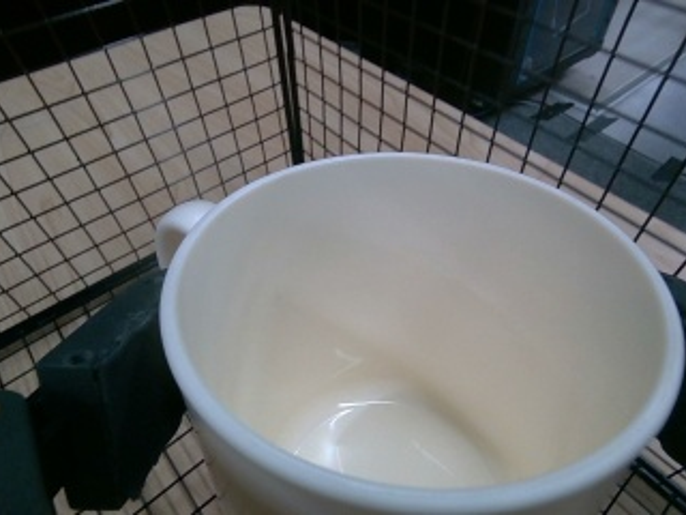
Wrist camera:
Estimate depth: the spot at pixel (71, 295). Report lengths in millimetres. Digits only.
218
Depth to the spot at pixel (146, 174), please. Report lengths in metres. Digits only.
0.286
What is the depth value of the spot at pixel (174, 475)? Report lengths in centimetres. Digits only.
17.1
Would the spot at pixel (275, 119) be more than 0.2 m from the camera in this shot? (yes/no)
Yes
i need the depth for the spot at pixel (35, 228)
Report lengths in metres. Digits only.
0.256
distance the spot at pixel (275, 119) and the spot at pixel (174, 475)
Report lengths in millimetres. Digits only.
232
